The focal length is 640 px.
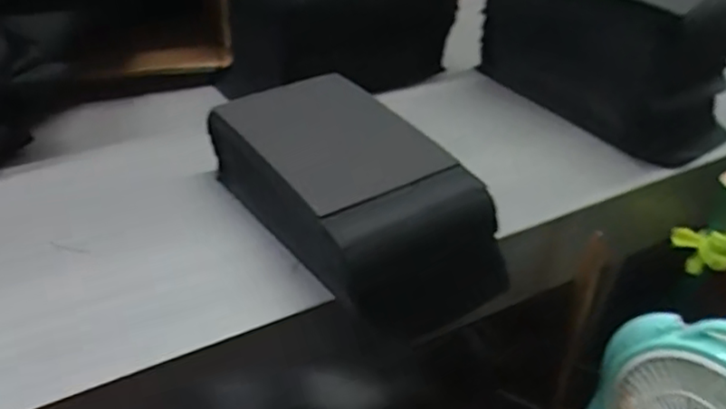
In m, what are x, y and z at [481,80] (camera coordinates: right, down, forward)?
(0.169, -0.178, 0.920)

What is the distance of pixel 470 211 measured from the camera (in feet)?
1.871

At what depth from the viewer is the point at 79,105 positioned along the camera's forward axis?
2.517 ft

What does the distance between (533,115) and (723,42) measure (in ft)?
0.776

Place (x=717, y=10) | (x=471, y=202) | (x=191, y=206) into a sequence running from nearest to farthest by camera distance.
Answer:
1. (x=471, y=202)
2. (x=191, y=206)
3. (x=717, y=10)

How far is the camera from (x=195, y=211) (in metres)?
0.653

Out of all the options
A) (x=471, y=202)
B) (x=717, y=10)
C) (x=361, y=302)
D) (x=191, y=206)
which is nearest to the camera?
(x=361, y=302)

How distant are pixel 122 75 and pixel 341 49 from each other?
0.893 ft

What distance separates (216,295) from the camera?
1.842 feet

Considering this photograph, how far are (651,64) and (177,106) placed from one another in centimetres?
57.8

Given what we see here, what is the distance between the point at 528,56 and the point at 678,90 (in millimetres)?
200

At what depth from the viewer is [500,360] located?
3.315 ft

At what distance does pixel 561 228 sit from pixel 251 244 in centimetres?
33.0

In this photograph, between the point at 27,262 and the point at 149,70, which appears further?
the point at 149,70

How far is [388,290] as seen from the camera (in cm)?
53.2

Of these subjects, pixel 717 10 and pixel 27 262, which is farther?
pixel 717 10

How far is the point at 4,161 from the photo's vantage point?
0.683 m

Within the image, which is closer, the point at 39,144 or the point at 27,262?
the point at 27,262

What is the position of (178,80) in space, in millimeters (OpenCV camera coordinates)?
(-238, -159, 830)

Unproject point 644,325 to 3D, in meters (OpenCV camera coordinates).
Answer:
(0.314, 0.135, 0.718)

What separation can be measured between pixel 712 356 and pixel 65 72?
75.0 centimetres

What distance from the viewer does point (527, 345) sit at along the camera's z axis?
3.277 ft

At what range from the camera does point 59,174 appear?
0.702m
